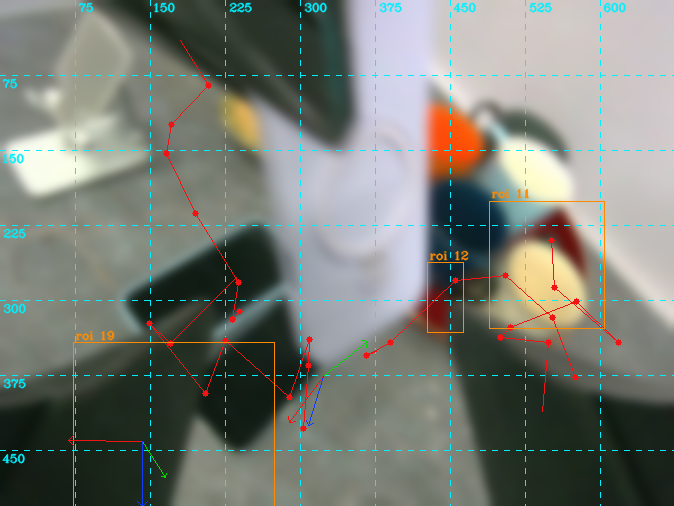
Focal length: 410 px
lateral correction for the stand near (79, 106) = left
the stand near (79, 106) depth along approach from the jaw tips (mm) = 231
